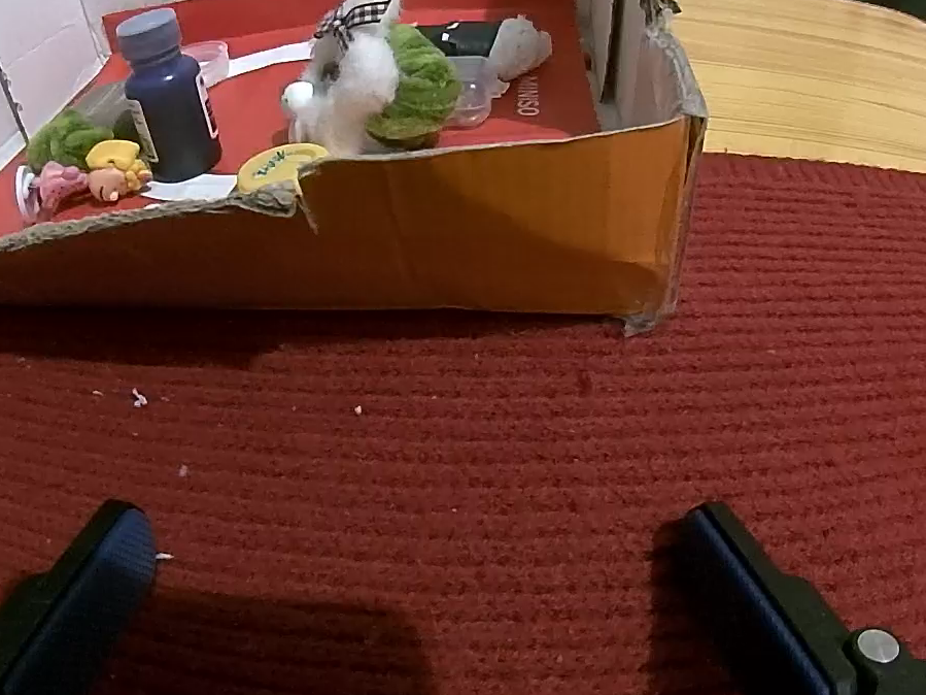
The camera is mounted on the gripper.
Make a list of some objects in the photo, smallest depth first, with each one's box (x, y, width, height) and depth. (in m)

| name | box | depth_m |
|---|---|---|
| green plush toy | [367, 23, 93, 127] | 0.180 |
| dark blue bottle | [116, 8, 105, 175] | 0.187 |
| yellow toy figurine | [84, 139, 67, 64] | 0.193 |
| green plush toy | [26, 108, 87, 65] | 0.198 |
| clear plastic cup | [447, 56, 61, 73] | 0.203 |
| clear plastic cup | [182, 41, 48, 47] | 0.277 |

